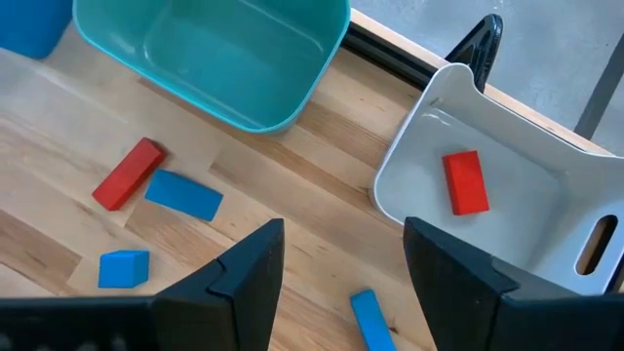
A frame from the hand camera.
Question: Suppose the image is rotated 180 degrees. Which of the red block at (146, 156) or the blue cube at (124, 263) would end up nearer the bottom edge?
Answer: The red block

Question: If this photo were cropped to just its left half, would most of the red block at (146, 156) survive the crop?
Answer: Yes

